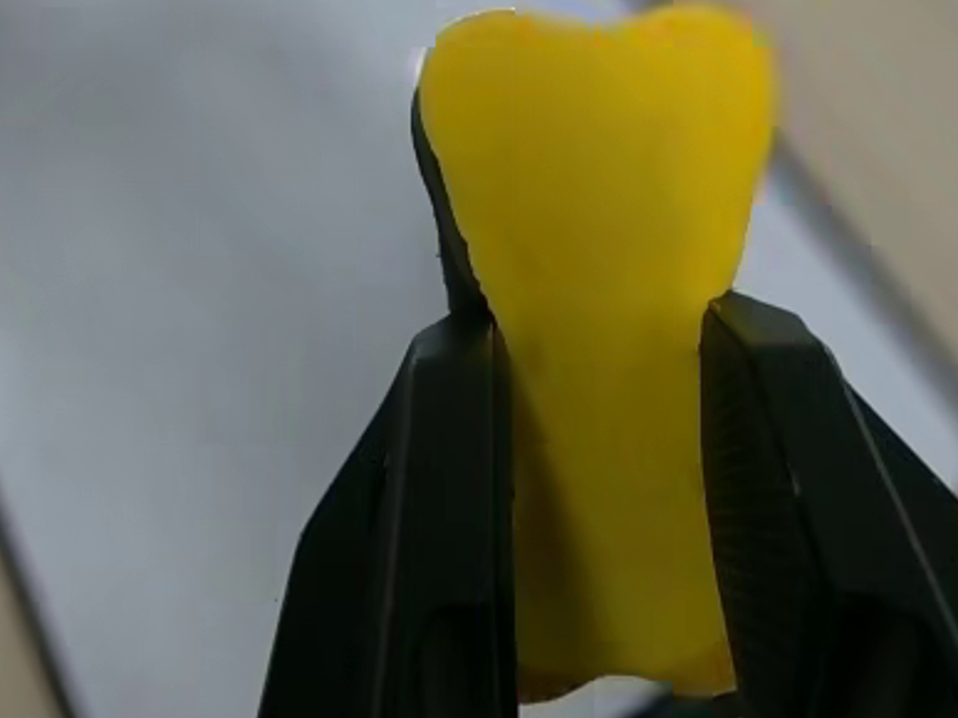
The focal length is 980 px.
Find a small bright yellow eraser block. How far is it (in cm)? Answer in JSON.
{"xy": [600, 152], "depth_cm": 9.8}
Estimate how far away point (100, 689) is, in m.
0.21
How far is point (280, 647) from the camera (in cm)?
6.2
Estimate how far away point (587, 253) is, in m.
0.10
